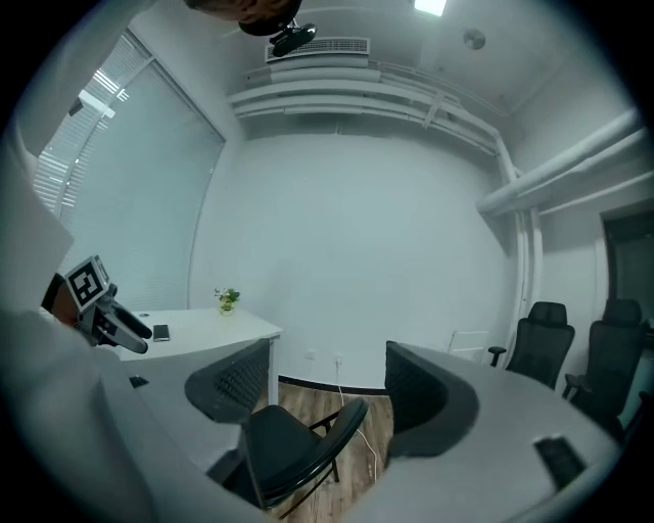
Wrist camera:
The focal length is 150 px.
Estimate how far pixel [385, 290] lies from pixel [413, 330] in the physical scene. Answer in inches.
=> It comes to 18.3 in.
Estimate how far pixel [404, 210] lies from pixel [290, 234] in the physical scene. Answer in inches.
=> It comes to 42.6 in.
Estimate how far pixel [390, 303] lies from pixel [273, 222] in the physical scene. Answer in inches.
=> It comes to 51.7 in.
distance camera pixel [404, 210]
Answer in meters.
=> 1.311 m from the camera.
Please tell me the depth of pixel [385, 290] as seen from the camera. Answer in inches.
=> Looks like 50.4 in.
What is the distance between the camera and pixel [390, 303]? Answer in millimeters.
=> I'd estimate 1268 mm.
